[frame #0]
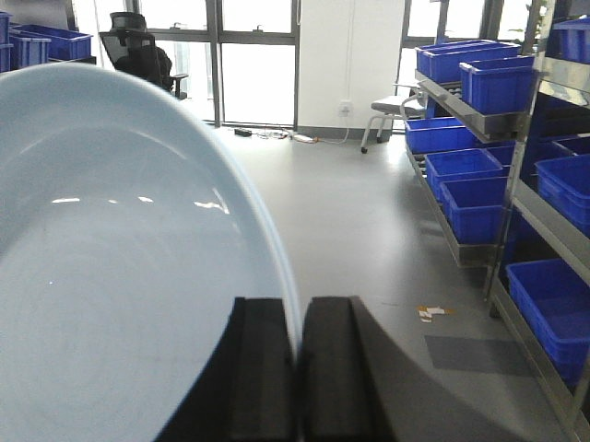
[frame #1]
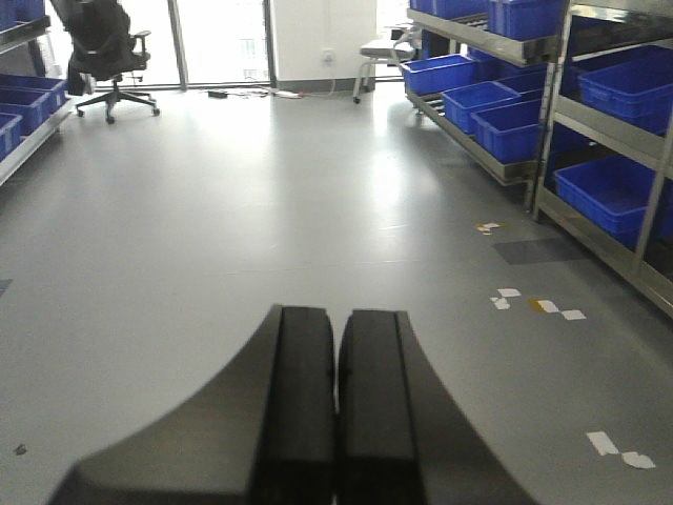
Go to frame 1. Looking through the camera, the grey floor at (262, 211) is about 2470 millimeters away.
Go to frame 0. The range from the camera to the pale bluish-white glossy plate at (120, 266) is 156 millimeters.
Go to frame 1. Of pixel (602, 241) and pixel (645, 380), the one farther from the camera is pixel (602, 241).
